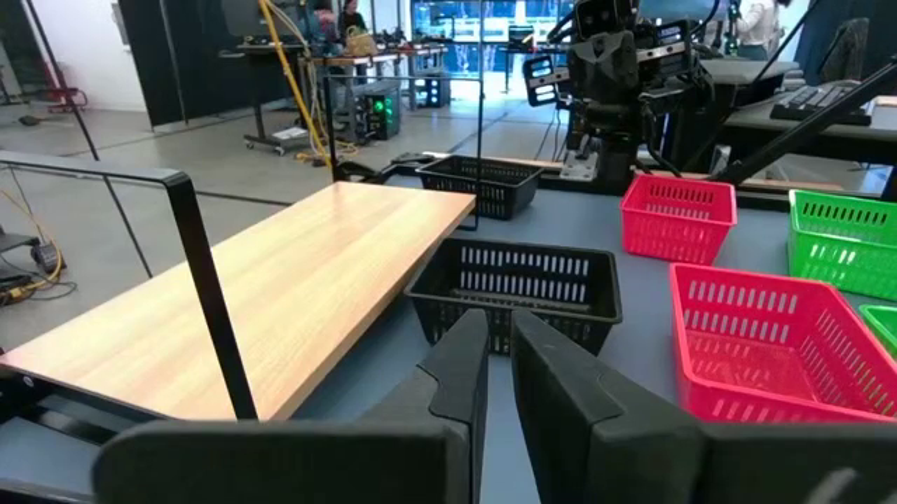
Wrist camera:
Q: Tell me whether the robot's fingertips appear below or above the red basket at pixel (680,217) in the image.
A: In the image, the robot's fingertips are below the red basket at pixel (680,217).
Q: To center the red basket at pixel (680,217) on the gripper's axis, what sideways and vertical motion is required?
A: The in-plane displacement from the gripper axis to the red basket at pixel (680,217) amounts to 23 centimetres to the right and 7 centimetres down.
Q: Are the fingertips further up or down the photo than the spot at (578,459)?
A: In the photo, the fingertips appear further up.
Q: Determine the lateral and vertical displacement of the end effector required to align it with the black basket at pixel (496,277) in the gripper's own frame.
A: It's 3 centimetres to the right and 11 centimetres down in the gripper's frame.
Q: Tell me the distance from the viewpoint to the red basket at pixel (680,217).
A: Estimated at 48 centimetres.
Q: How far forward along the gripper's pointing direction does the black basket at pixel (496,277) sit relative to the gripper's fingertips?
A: 30 centimetres along the approach axis.
